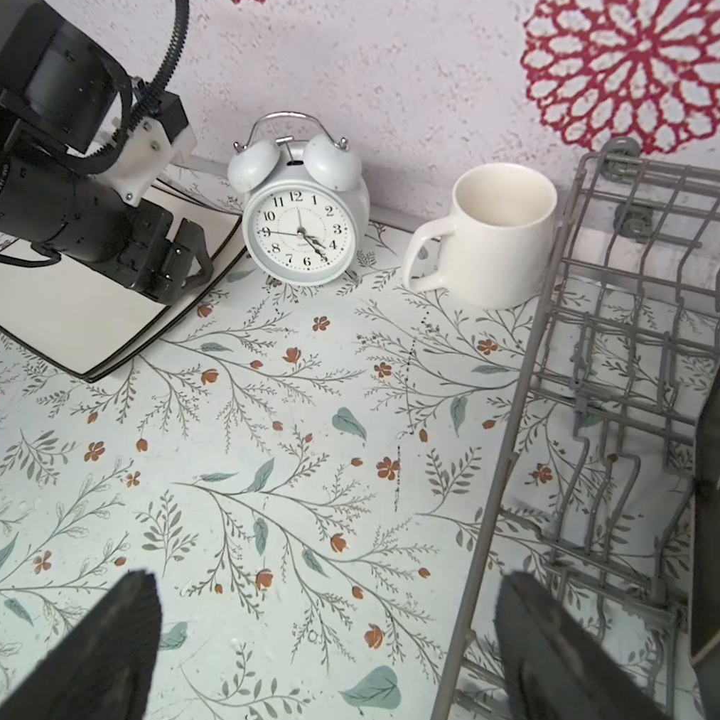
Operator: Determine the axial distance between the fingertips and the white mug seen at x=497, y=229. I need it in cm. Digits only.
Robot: 29
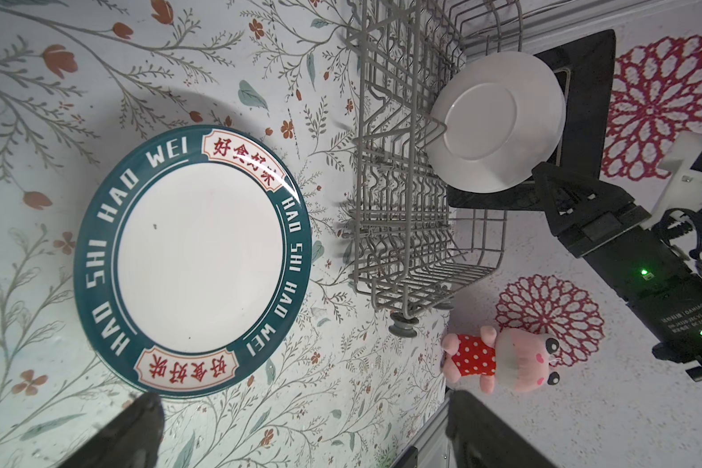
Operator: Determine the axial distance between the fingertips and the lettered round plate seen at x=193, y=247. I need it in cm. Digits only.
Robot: 13
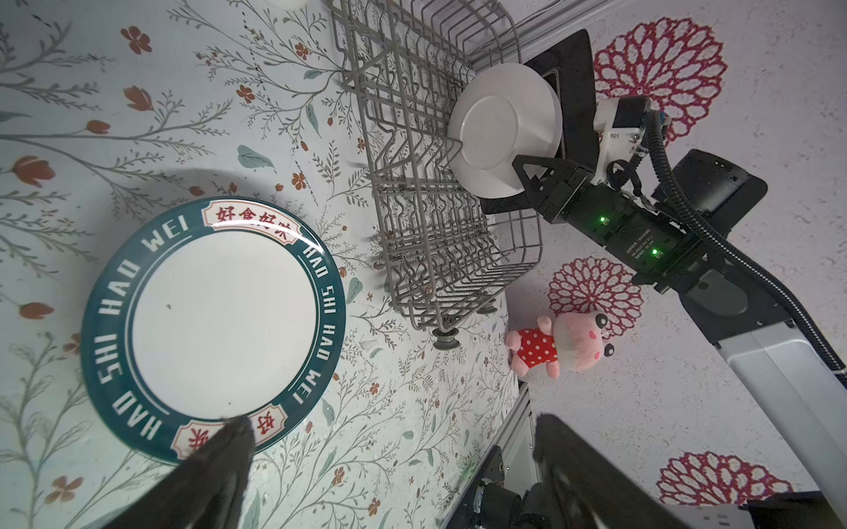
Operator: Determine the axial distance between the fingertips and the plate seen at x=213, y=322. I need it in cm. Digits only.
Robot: 12
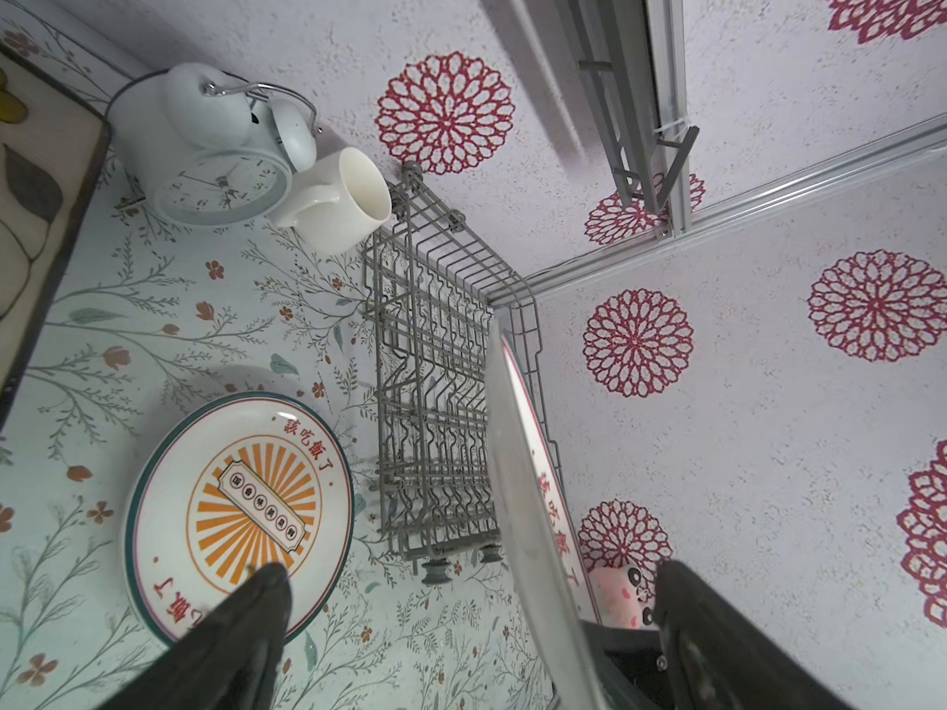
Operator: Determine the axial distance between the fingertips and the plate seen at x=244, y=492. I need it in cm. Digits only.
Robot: 16
